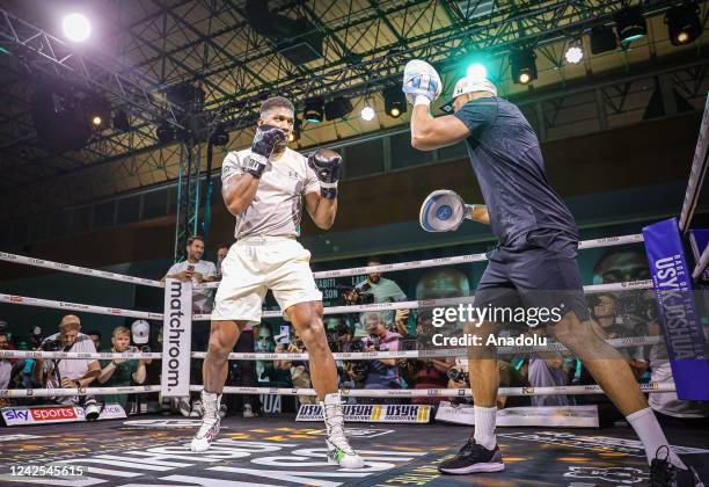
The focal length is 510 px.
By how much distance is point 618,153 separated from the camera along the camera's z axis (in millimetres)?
9305

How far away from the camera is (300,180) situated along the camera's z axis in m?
2.54

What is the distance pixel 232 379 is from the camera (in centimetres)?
512

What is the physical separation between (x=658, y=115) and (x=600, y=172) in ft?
5.35

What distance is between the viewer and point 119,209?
16141 millimetres

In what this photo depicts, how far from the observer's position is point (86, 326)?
14.1m

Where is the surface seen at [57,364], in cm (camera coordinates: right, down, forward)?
(-279, 114, 477)

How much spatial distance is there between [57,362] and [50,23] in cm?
837

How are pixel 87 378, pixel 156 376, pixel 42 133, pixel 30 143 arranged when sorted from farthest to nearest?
pixel 30 143
pixel 42 133
pixel 156 376
pixel 87 378

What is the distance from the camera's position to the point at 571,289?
1710mm

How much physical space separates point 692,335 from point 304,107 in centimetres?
827

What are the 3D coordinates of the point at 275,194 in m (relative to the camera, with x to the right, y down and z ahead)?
(-0.39, -0.24, 2.48)

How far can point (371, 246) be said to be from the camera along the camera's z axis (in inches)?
432

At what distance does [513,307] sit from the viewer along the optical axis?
2010 mm

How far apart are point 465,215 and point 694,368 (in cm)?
146

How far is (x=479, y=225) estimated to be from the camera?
989 centimetres

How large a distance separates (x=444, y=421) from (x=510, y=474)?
1933 mm

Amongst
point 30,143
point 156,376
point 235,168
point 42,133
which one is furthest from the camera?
point 30,143

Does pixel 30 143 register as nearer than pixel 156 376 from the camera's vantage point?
No

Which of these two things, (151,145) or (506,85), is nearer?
(506,85)

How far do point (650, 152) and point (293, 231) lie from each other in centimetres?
870

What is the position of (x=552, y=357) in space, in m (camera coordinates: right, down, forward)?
(1.44, 0.83, 3.71)

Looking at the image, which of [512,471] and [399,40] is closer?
[512,471]
